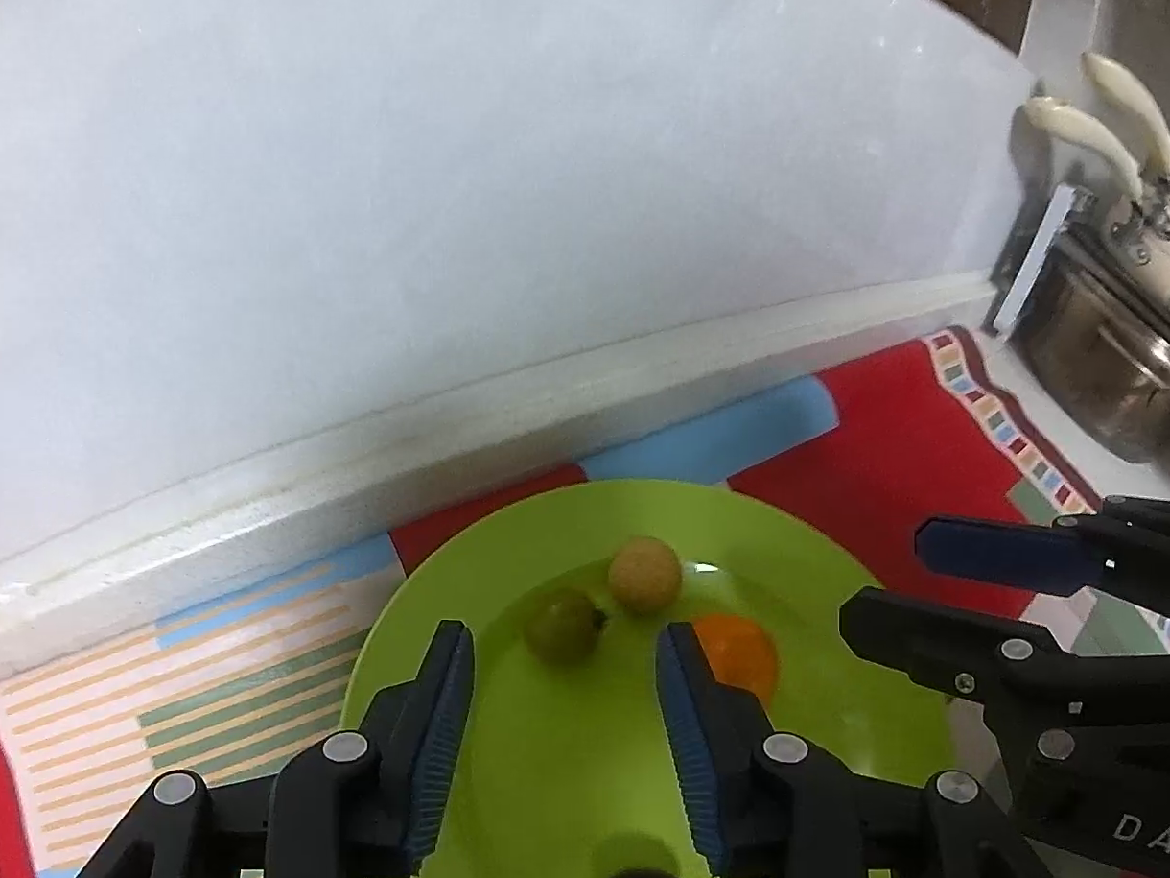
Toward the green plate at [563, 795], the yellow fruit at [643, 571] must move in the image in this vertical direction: down.
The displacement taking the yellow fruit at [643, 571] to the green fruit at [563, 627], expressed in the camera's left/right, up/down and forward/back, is 2.9 cm to the left, 1.6 cm down and 1.7 cm back.
